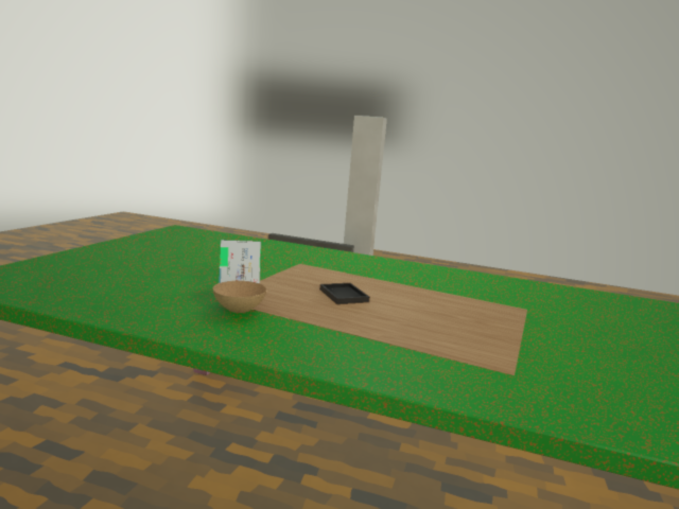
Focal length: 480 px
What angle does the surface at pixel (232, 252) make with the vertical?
27°.
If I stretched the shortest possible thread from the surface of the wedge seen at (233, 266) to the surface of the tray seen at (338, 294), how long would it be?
4.7in.
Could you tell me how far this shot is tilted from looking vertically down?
76°.
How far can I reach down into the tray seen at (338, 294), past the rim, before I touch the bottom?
0.3in.
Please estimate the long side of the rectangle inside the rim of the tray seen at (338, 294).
3.2in.
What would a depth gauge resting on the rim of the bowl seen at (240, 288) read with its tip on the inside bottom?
1.2in.
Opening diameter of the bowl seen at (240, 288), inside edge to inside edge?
3.4in.
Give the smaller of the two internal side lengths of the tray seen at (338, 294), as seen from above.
2.3in.
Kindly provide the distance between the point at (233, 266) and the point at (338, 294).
8.1in.
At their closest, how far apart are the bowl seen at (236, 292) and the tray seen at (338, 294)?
5.3in.
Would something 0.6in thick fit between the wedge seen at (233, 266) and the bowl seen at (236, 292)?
Yes.
